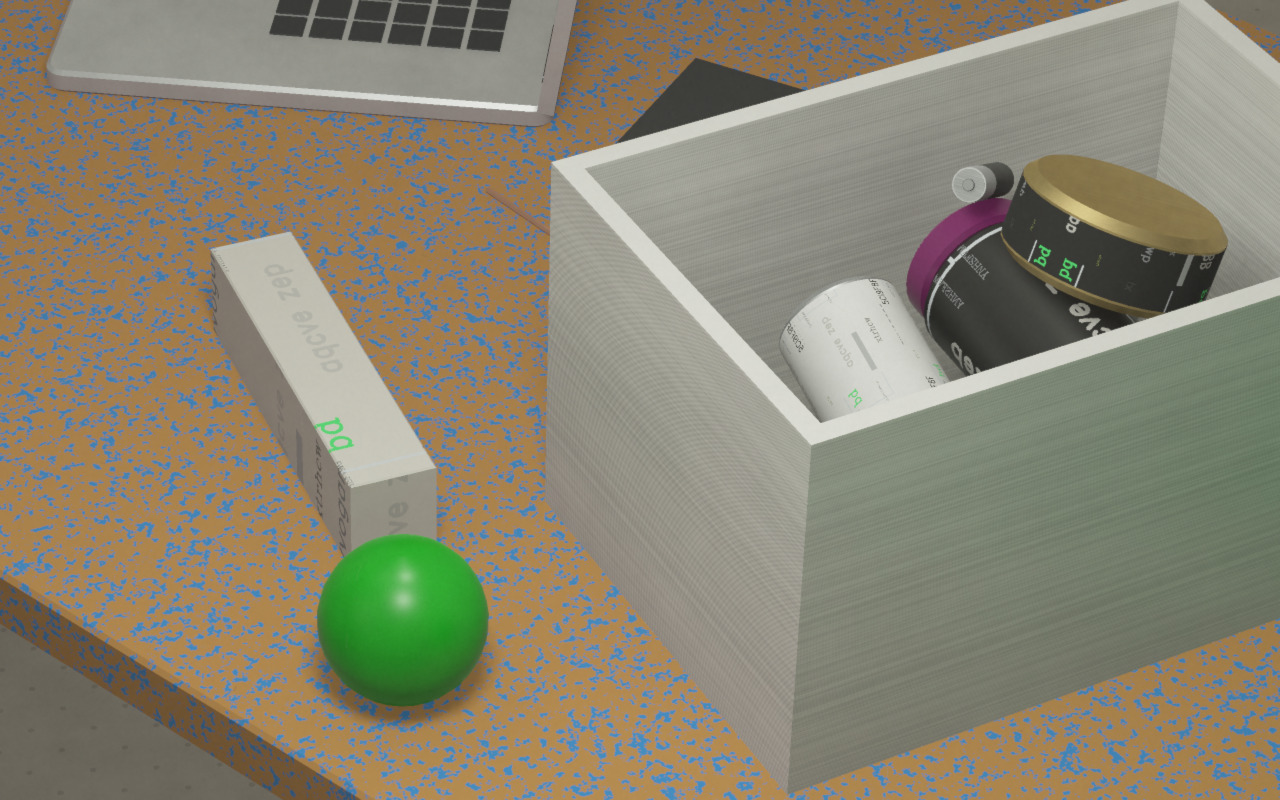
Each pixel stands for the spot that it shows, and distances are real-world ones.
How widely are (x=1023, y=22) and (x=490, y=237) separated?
0.32 meters

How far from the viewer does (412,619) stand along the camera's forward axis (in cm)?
156.0

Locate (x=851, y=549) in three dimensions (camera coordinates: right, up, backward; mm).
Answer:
(78, -55, -1508)

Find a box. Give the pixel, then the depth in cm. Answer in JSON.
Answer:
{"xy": [320, 393], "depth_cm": 168.7}

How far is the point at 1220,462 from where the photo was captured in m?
1.59

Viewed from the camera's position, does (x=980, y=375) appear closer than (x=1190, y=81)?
Yes

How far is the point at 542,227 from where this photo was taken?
1.86 meters

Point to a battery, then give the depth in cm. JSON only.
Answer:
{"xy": [982, 182], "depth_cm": 163.4}

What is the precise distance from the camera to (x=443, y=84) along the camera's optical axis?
193.3 cm

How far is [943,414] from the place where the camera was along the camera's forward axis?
4.894 feet

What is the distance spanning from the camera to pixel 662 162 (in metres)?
1.62

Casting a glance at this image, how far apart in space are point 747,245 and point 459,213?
23.9cm

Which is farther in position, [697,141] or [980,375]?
[697,141]

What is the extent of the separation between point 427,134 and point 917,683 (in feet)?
1.54

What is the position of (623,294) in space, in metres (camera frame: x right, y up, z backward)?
(-0.006, 0.041, -1.577)

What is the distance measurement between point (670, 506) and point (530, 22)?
45.1cm

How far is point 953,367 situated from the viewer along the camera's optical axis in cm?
177.1

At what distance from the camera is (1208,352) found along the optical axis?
5.071 feet

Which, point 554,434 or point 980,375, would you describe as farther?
point 554,434
